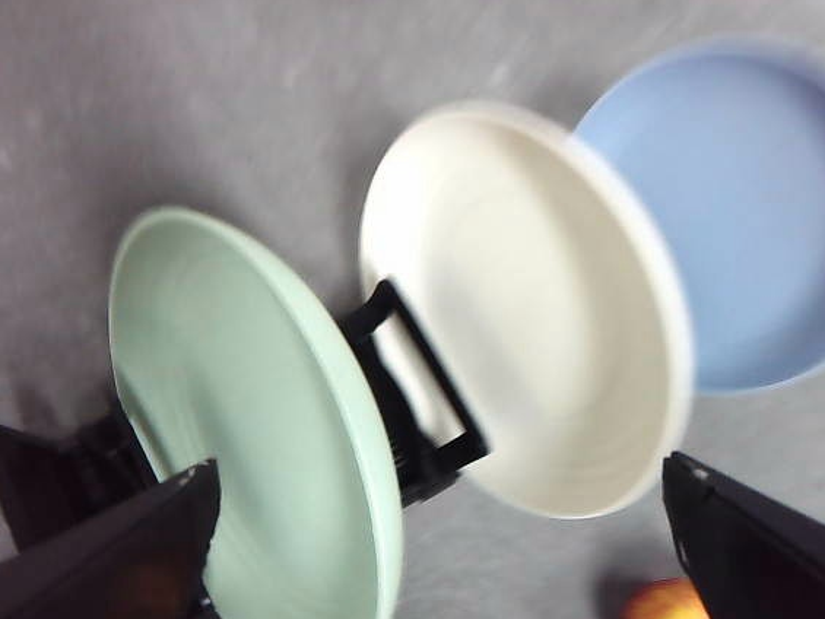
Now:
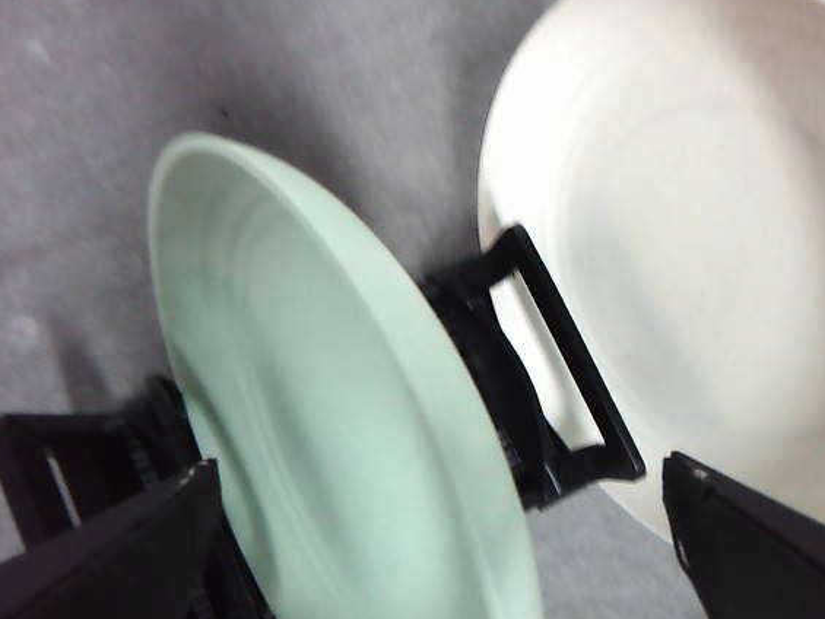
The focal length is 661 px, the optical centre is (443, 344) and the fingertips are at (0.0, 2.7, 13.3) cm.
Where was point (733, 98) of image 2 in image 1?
[521, 188]
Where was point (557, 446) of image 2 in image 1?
[431, 445]
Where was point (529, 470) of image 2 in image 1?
[410, 468]
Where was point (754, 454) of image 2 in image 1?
[561, 428]
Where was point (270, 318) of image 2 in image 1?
[204, 345]
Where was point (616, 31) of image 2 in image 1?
[445, 148]
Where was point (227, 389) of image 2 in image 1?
[163, 410]
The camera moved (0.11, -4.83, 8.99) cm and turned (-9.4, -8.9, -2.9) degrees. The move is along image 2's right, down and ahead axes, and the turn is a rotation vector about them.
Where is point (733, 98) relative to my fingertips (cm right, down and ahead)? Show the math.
Same point in image 1: (521, 188)
Lens distortion: small
Without the rotation = (521, 188) rotated by (9.4, 8.9, 2.9) degrees = (647, 68)
Disparity in x = 647 - 733 = -86 px
Pixels from centre = 647 - 443 = 204 px
Depth = (focal length × move right - pixels from centre × move ahead) / disparity = (661 × 0.11 - 204 × 8.99) / (-86) = (72.71 - 1833.96) / (-86) = -1761.25 / (-86) = 20.5 cm
Right of the camera = (x - centre x) × depth / focal length = (733 - 443) × 20.5 / 661 = 9.0 cm
Down from the camera = (y - centre y) × depth / focal length = (98 - 344) × 20.5 / 661 = -7.6 cm
From the fingertips = (right, down, depth) - fingertips = (9.0, -7.6, 20.5) - (0.0, 2.7, 13.3) = (9.0, -10.3, 7.2) cm
Between the fingers? no
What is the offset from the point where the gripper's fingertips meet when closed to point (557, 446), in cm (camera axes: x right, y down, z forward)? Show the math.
Same point in image 1: (431, 445)
Lens distortion: small
Without the rotation = (431, 445) rotated by (9.4, 8.9, 2.9) degrees = (532, 338)
Disparity in y = 338 - 446 = -108 px
Pixels from centre = 338 - 344 = -6 px
Depth = (focal length × move down - pixels from centre × move ahead) / disparity = (661 × (-4.83) - (-6) × 8.99) / (-108) = (-3192.63 - (-53.94)) / (-108) = -3138.69 / (-108) = 29.1 cm
Right of the camera = (x - centre x) × depth / focal length = (557 - 443) × 29.1 / 661 = 5.0 cm
Down from the camera = (y - centre y) × depth / focal length = (446 - 344) × 29.1 / 661 = 4.5 cm
From the fingertips = (right, down, depth) - fingertips = (5.0, 4.5, 29.1) - (0.0, 2.7, 13.3) = (5.0, 1.8, 15.8) cm
Between the fingers? no
